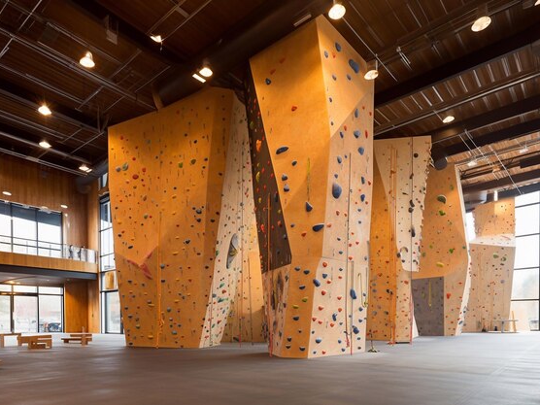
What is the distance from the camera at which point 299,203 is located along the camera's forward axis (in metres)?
6.15

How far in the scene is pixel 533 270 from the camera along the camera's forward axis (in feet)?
55.7

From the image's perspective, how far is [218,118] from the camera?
27.3 feet

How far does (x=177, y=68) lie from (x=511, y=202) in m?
13.8

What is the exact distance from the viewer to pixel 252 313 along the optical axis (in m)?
10.2

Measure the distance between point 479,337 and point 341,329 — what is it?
21.9 feet

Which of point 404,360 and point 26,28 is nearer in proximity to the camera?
point 404,360

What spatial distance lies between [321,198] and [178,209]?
3502mm

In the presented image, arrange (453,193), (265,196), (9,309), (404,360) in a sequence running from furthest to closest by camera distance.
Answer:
1. (9,309)
2. (453,193)
3. (265,196)
4. (404,360)

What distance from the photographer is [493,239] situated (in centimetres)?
1561

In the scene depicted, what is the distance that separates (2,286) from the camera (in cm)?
1791

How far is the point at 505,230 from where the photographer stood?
16004 millimetres

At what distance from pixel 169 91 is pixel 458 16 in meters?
5.30

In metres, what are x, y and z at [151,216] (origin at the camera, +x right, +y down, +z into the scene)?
(-2.45, 0.28, 8.85)

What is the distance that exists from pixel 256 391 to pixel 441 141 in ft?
32.5

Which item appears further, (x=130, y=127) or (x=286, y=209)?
(x=130, y=127)

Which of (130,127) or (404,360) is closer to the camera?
(404,360)

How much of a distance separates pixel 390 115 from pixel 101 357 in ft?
26.1

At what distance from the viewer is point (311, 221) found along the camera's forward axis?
606 cm

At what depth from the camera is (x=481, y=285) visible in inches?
602

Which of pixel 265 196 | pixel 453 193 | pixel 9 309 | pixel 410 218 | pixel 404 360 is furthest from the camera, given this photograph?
pixel 9 309

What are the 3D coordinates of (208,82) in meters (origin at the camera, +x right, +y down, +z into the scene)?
(-1.15, -2.25, 8.02)

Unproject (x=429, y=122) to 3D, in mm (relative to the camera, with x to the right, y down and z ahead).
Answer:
(4063, -2025, 10955)
